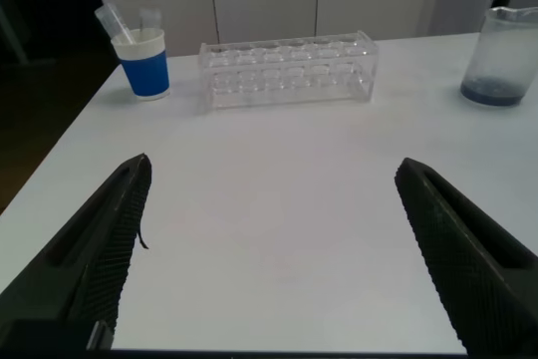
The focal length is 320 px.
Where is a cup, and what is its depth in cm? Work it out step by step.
Position in the image: (141, 55)
Edges: (137, 30), (144, 100)
Apparent size = sqrt((144 - 137)^2 + (100 - 30)^2) = 70 px
Actual size ≈ 10.8 cm
Depth = focal length * actual size / apparent size = 320 * 10.8 / 70 = 49.4 cm
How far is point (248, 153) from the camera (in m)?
0.384
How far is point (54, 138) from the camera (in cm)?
197.8
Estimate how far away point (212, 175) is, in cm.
35.8
